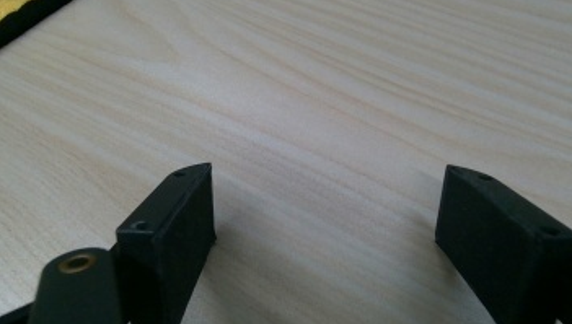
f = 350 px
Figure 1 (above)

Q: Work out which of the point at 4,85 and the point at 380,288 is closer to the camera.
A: the point at 380,288
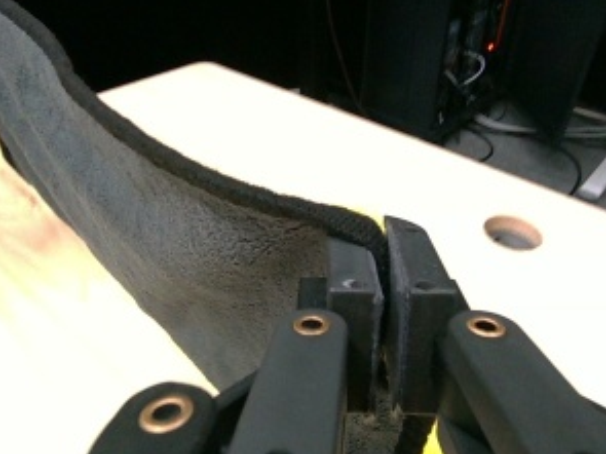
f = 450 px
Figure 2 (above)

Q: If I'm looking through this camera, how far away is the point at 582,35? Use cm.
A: approx. 139.2 centimetres
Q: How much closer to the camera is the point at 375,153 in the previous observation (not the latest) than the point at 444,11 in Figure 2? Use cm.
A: 137.2 centimetres
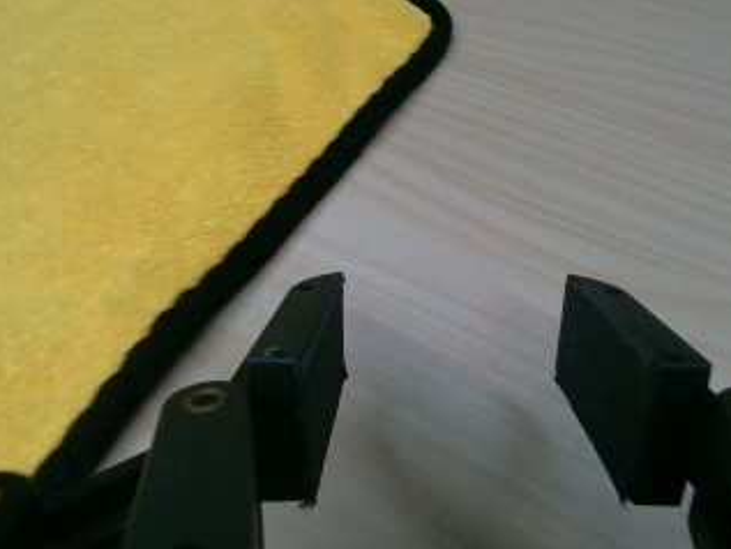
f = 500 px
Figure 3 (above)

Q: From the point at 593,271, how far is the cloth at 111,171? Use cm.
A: approx. 15.2 centimetres
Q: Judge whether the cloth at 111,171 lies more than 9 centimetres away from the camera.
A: yes
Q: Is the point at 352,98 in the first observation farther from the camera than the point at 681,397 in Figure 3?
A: yes
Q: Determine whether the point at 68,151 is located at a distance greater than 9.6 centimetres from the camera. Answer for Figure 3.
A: yes
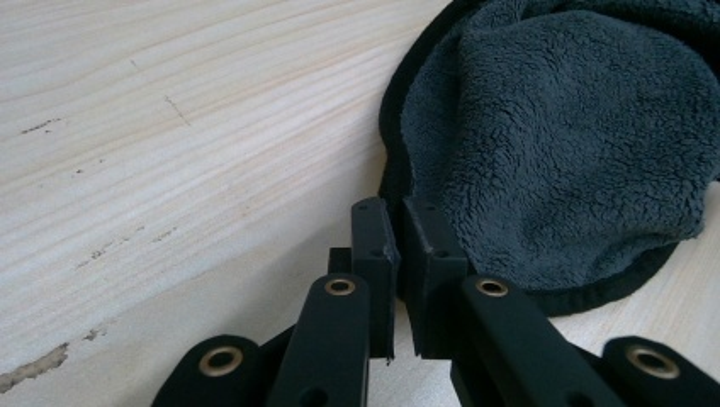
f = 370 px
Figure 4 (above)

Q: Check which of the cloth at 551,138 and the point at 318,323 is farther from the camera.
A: the cloth at 551,138
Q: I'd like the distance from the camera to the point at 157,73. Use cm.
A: approx. 15.8 centimetres
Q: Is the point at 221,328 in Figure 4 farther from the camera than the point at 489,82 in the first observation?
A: no
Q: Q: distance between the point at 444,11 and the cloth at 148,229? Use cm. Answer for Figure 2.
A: approx. 160.7 centimetres
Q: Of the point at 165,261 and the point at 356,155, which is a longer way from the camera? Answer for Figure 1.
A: the point at 356,155
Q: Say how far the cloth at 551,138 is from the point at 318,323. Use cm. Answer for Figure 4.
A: approx. 12.2 centimetres
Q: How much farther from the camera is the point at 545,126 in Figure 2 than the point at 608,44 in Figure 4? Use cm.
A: 147.4 centimetres
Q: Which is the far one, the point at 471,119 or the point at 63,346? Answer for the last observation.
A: the point at 471,119
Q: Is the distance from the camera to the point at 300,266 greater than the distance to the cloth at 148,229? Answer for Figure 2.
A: no
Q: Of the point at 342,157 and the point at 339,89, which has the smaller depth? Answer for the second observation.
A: the point at 342,157
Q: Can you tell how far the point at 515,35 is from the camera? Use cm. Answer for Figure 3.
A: approx. 20.3 centimetres
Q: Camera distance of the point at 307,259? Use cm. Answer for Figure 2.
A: approx. 10.9 centimetres
